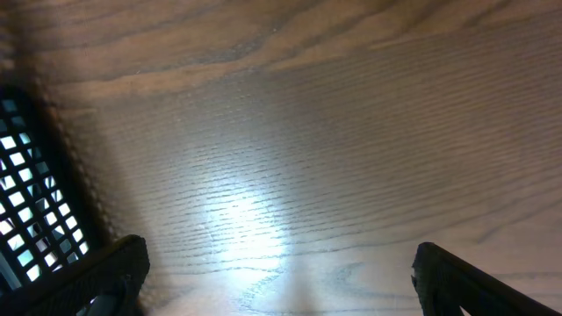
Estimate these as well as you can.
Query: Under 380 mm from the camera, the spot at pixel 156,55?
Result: yes
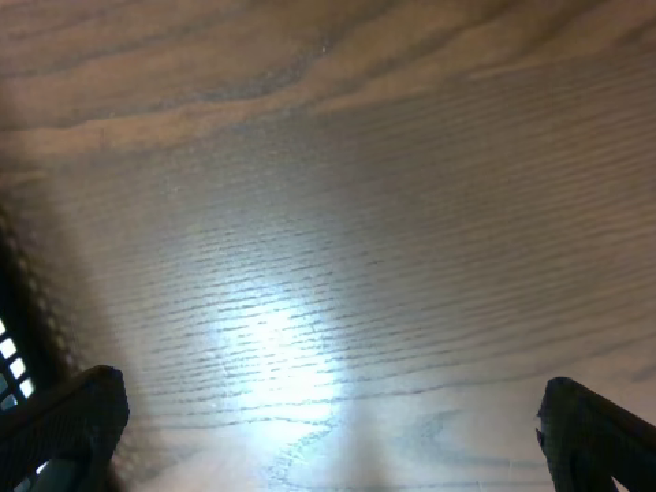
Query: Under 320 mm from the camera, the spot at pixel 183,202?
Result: yes
